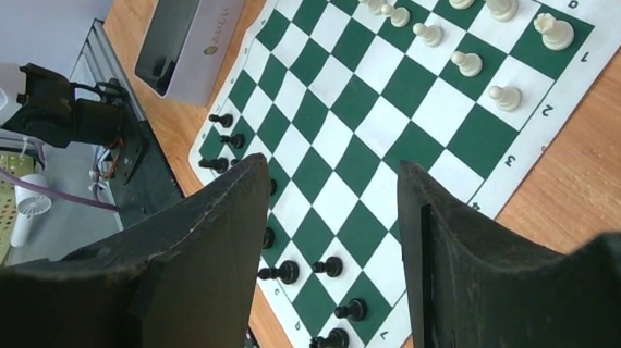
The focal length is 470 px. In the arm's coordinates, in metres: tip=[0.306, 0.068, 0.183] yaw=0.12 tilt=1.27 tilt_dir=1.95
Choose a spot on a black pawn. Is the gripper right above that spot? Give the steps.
Black pawn: at (352, 312)
Spot straight below the gripper: (525, 206)
Error right in the image ~ -0.132 m
Error up in the image ~ -0.067 m
Image right, in the arm's axes = (cos(yaw), sin(yaw)) = (cos(0.12), sin(0.12)) = (0.993, 0.120)
Image up, in the arm's axes = (-sin(yaw), cos(yaw)) = (-0.120, 0.993)
Move = error right * image right + error up * image up = -0.132 * (0.993, 0.120) + (-0.067) * (-0.120, 0.993) = (-0.123, -0.082) m
New position = tip + move = (0.306, 0.068) + (-0.123, -0.082) = (0.183, -0.014) m
Length of the move = sqrt((-0.123)**2 + (-0.082)**2) = 0.148 m
Lined up (within 0.02 m)? 0.148 >= 0.02, so no
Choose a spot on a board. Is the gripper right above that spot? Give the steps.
Board: at (352, 100)
Spot straight below the gripper: (525, 206)
Error right in the image ~ -0.134 m
Error up in the image ~ 0.096 m
Image right, in the arm's axes = (cos(yaw), sin(yaw)) = (cos(0.12), sin(0.12)) = (0.993, 0.120)
Image up, in the arm's axes = (-sin(yaw), cos(yaw)) = (-0.120, 0.993)
Move = error right * image right + error up * image up = -0.134 * (0.993, 0.120) + 0.096 * (-0.120, 0.993) = (-0.145, 0.079) m
New position = tip + move = (0.306, 0.068) + (-0.145, 0.079) = (0.161, 0.147) m
Length of the move = sqrt((-0.145)**2 + 0.079**2) = 0.165 m
Lined up (within 0.02 m)? 0.165 >= 0.02, so no
